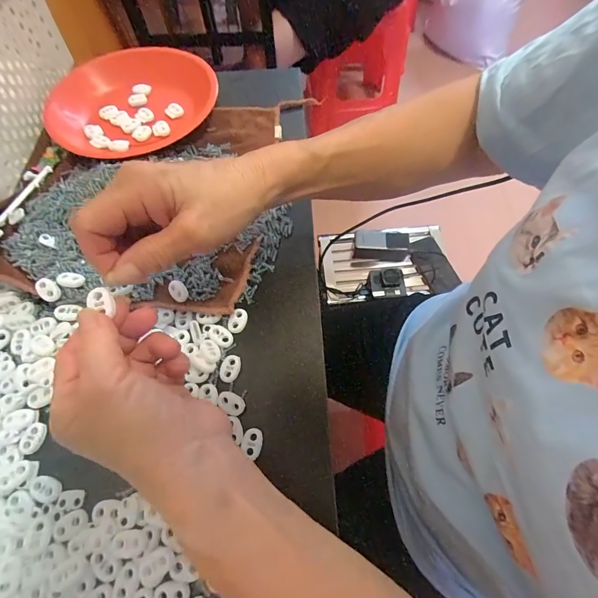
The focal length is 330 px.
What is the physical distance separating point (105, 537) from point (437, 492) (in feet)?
0.846

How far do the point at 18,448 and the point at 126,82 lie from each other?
44.0 centimetres

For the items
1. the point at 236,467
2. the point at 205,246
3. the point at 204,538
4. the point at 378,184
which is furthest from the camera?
the point at 378,184

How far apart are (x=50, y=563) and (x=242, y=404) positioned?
6.16 inches

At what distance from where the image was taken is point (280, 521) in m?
0.166

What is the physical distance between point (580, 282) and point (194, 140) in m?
0.378

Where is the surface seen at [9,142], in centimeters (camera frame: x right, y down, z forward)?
(-31.6, -17.0, 36.2)

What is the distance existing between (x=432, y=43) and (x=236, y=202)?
207.9 cm

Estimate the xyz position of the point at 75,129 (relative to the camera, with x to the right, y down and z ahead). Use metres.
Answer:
(-0.253, -0.192, 0.375)

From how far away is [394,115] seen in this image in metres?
0.271

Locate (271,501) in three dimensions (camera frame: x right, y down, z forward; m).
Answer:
(-0.015, 0.108, 0.176)

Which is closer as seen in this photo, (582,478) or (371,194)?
(582,478)

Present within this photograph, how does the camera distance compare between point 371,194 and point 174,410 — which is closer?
point 174,410

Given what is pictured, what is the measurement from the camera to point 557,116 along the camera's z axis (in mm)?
229

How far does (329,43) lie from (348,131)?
1031 mm

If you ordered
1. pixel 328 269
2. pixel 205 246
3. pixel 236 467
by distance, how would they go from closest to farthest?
pixel 236 467 → pixel 205 246 → pixel 328 269

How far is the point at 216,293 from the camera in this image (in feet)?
0.991

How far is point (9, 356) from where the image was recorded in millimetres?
286

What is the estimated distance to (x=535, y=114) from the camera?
0.236 metres

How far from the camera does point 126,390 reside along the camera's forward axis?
0.165 m

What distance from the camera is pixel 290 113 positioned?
0.415 meters

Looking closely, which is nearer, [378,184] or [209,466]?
[209,466]

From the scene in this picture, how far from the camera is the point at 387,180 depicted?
288 millimetres
